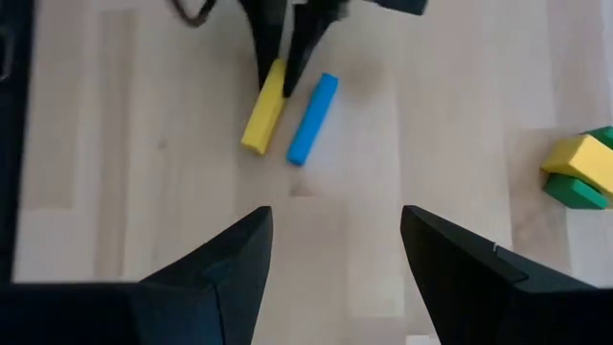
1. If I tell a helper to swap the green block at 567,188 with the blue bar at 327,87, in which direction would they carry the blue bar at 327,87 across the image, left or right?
right
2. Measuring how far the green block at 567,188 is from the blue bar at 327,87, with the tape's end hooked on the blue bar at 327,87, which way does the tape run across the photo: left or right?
right
